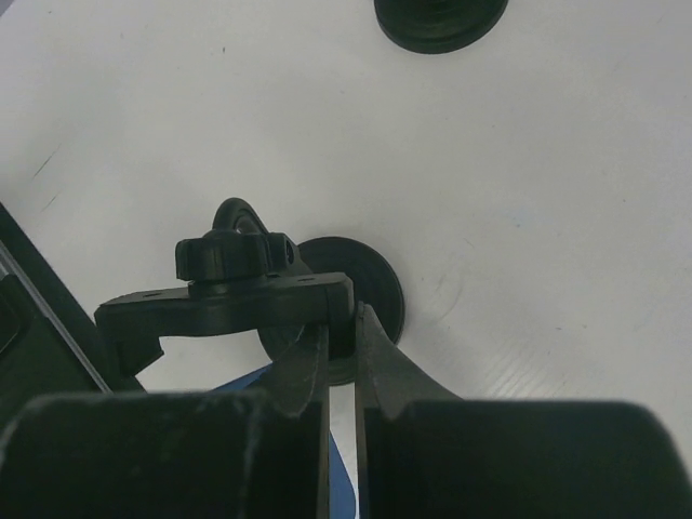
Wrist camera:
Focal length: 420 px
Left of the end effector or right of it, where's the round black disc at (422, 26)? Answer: Easy: right.
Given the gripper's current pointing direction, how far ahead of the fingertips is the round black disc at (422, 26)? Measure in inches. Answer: It's 11.3 inches.
